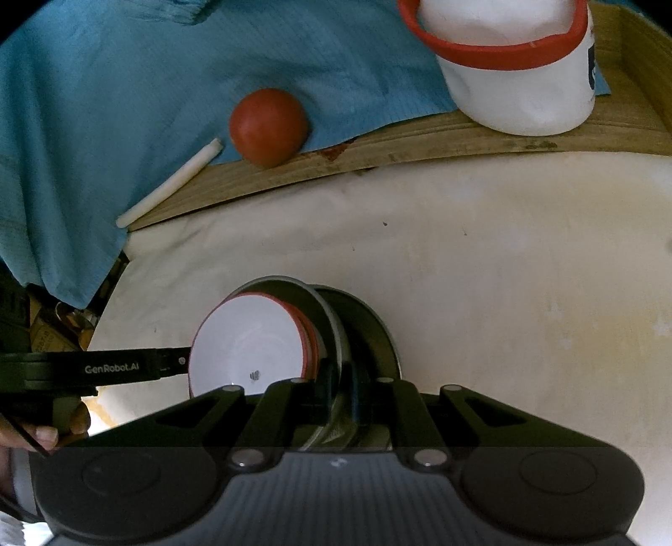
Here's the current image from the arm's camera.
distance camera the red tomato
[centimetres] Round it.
around 22 centimetres
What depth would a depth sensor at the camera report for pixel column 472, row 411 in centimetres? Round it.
around 7 centimetres
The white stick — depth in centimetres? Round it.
around 34 centimetres
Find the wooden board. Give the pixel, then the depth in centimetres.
column 378, row 143, 22 centimetres
